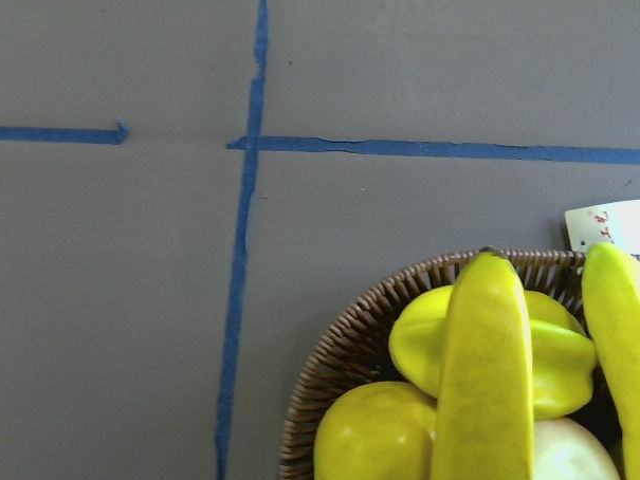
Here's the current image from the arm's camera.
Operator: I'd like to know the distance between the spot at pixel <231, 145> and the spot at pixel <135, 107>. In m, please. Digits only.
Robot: 0.073
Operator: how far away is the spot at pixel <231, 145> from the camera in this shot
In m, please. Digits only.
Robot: 0.331
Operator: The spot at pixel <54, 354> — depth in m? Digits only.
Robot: 0.319
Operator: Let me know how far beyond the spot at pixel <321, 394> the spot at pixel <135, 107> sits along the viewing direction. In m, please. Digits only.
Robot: 0.068
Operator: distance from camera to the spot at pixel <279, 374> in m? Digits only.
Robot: 0.307
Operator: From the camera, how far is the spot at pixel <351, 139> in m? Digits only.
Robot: 0.327
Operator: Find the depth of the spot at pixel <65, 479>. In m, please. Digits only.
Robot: 0.307
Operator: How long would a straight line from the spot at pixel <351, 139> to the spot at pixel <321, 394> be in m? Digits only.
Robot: 0.164
